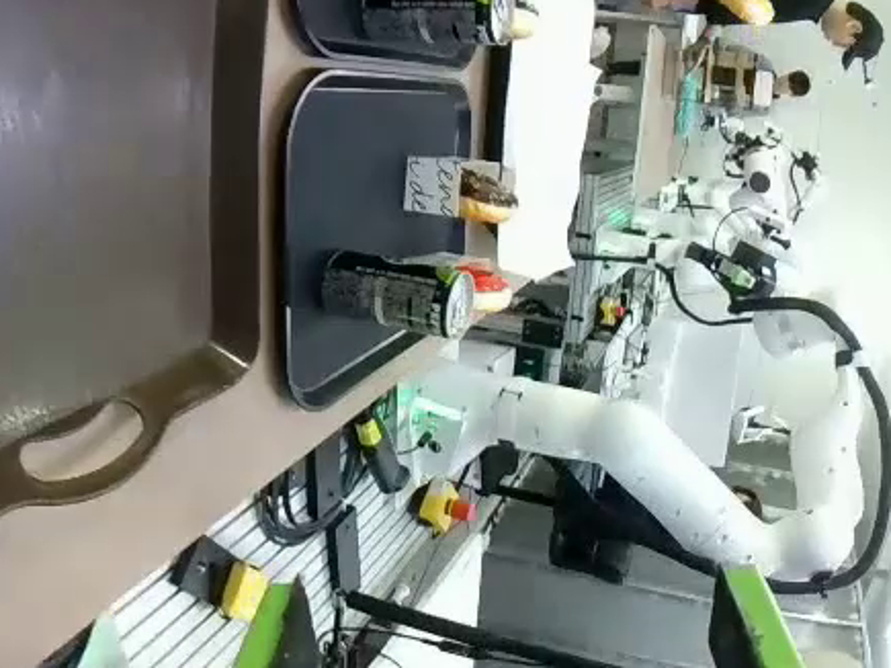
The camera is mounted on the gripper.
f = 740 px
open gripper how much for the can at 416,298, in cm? Approximately 5.3 centimeters
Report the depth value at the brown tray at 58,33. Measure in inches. Approximately 10.6 inches
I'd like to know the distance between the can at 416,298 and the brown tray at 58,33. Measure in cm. Approximately 32.8 centimeters
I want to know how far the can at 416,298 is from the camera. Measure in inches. Approximately 21.7 inches
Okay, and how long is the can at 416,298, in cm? Approximately 11.6 centimeters
